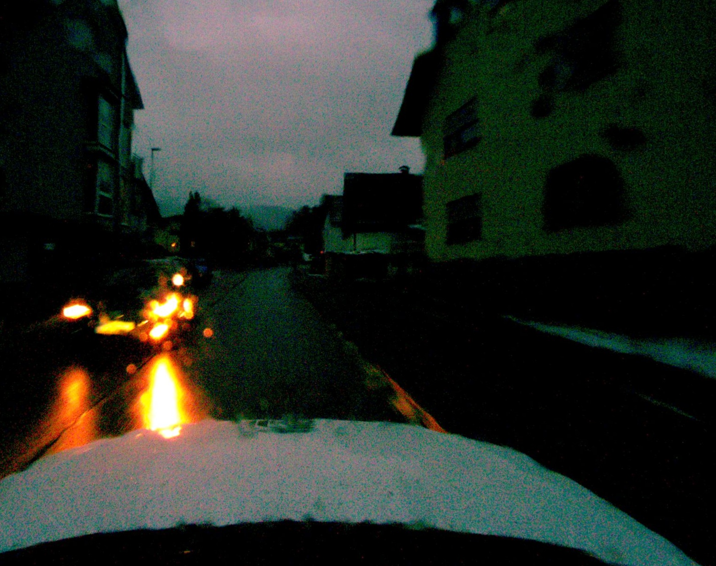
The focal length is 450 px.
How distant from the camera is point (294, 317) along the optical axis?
10.5 m

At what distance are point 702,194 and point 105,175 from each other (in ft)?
62.7

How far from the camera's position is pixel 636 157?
9019 mm

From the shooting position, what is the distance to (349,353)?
6.98 metres

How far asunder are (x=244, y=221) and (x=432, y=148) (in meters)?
52.2

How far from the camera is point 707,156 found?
26.0 feet

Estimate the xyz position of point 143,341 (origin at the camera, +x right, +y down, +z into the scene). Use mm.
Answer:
(-3438, 935, 6669)

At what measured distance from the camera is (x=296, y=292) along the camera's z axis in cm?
1745

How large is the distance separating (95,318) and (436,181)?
41.2ft

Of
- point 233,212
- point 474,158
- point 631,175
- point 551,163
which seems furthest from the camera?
point 233,212

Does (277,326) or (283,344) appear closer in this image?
(283,344)

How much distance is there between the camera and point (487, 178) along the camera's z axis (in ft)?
43.7

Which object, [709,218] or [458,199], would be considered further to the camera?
[458,199]

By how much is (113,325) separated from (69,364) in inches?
32.0

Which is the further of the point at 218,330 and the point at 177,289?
the point at 218,330

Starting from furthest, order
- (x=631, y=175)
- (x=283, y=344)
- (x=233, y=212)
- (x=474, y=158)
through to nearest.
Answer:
(x=233, y=212)
(x=474, y=158)
(x=631, y=175)
(x=283, y=344)

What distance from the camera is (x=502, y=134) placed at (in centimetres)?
1264

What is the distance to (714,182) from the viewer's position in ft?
25.8

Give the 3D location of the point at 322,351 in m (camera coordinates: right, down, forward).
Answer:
(-0.62, 1.04, 7.02)

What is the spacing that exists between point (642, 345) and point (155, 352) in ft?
20.2

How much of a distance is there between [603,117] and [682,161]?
191 cm

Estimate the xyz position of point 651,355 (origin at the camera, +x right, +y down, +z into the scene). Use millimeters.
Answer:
(2913, 718, 5360)

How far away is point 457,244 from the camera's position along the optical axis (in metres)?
15.0
